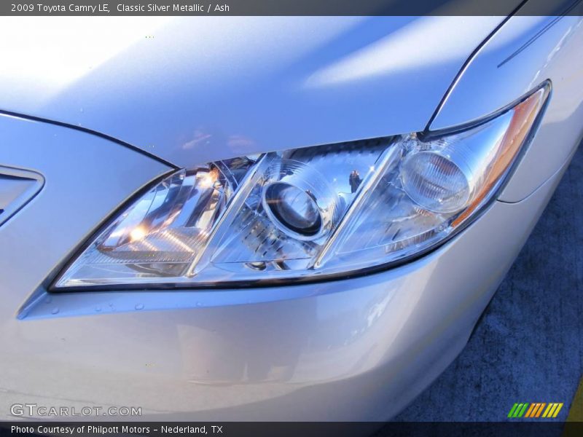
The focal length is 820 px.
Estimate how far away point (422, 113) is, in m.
0.952
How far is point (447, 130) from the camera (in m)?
0.959
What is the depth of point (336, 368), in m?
0.943
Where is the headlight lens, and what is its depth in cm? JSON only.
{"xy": [308, 208], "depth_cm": 96.3}
